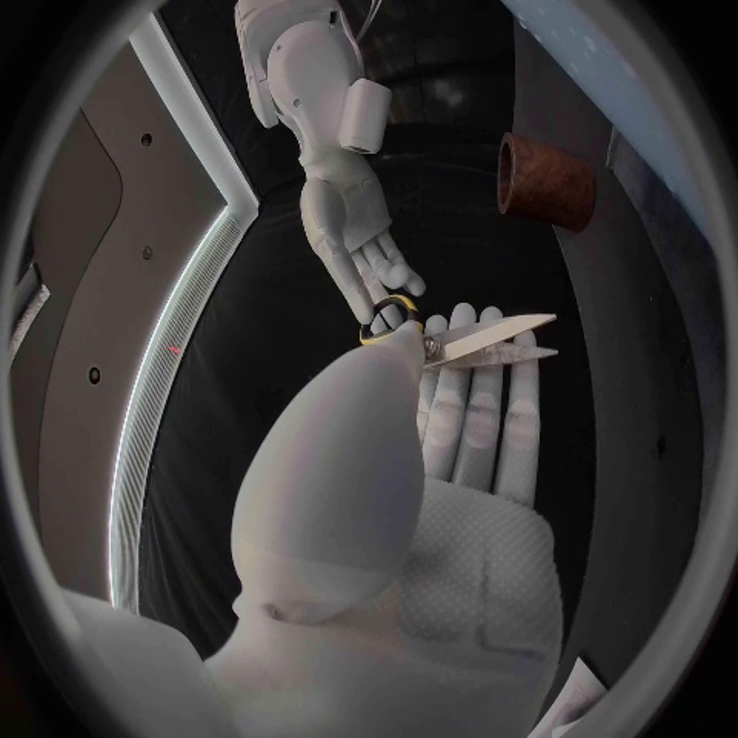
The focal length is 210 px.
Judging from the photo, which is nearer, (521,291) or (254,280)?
(521,291)

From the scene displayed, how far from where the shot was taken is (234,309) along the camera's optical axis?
3.015 ft

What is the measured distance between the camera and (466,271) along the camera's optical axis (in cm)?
58.7

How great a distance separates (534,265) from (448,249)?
11.47 inches

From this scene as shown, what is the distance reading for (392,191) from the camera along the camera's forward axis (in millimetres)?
822

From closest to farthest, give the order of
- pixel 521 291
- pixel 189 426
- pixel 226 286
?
pixel 521 291, pixel 189 426, pixel 226 286

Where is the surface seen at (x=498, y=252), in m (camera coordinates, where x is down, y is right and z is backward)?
(-0.307, 0.416, -0.573)

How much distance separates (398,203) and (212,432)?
109.7cm

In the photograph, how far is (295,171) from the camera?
3.387ft

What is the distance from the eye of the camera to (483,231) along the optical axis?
618 mm

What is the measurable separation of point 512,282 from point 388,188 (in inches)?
26.13

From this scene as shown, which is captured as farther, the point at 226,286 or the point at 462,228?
the point at 226,286

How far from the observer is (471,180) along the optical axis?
72.5cm

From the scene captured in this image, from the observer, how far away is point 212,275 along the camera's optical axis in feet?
3.495

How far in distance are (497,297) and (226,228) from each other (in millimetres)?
1546

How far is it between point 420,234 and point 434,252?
0.097 metres

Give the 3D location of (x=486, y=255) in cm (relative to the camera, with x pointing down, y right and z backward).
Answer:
(-29.6, 37.3, -58.3)

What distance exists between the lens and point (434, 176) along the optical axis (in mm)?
792

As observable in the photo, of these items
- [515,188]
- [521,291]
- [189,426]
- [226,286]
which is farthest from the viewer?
[226,286]

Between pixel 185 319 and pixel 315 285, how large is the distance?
0.915 m

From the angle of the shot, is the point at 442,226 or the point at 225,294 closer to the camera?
the point at 442,226

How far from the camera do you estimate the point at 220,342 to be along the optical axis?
875 millimetres

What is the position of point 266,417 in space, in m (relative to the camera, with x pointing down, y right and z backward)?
(0.129, -0.354, -0.645)
